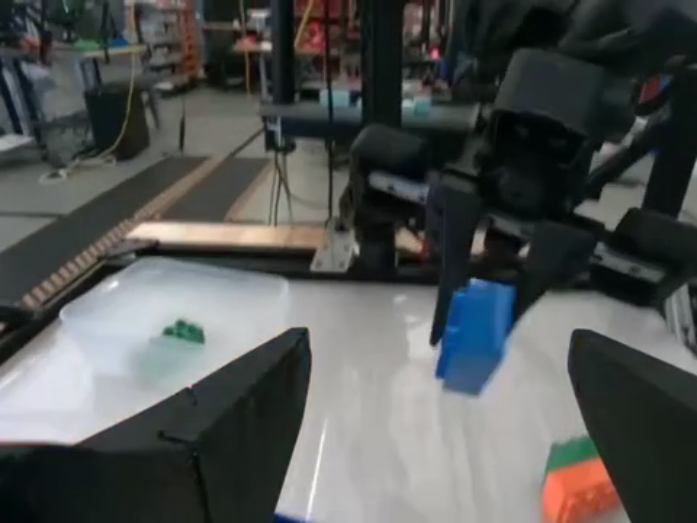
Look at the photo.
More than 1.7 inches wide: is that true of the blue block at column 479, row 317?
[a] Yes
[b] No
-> [b] No
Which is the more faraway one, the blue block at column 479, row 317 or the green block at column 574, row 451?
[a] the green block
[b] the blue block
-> [a] the green block
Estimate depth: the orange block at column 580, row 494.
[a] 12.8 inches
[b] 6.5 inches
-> [a] 12.8 inches
